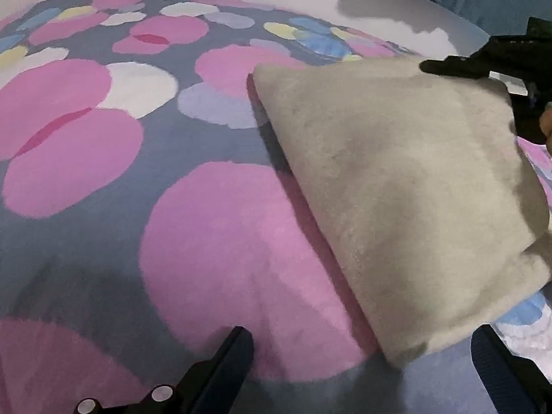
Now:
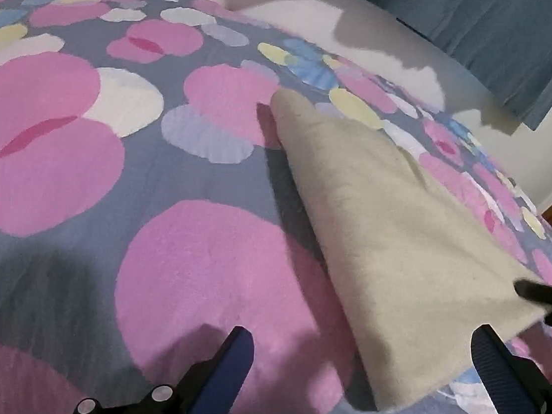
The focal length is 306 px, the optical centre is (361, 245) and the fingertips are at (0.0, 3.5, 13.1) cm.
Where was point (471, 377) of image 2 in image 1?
[518, 319]
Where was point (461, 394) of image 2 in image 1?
[510, 336]
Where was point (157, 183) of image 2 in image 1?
[178, 152]
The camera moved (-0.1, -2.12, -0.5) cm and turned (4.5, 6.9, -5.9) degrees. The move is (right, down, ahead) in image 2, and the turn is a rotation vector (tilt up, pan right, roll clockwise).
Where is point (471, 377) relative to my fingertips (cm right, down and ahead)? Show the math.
In image 1: (518, 319)
Lens distortion: too large to triangulate
Estimated depth: about 20.1 cm
Right of the camera: about 8.1 cm
Down from the camera: about 9.8 cm
From the fingertips = (right, down, depth) - fingertips = (8.1, 9.8, 20.1) - (0.0, 3.5, 13.1) = (8.1, 6.3, 7.0) cm
Would closing now pinch that exact spot? no
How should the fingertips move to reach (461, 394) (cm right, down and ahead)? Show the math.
In image 1: (510, 336)
Lens distortion: too large to triangulate
Estimated depth: about 18.4 cm
Right of the camera: about 6.8 cm
Down from the camera: about 10.2 cm
From the fingertips = (right, down, depth) - fingertips = (6.8, 10.2, 18.4) - (0.0, 3.5, 13.1) = (6.8, 6.7, 5.3) cm
Would closing now pinch that exact spot? no
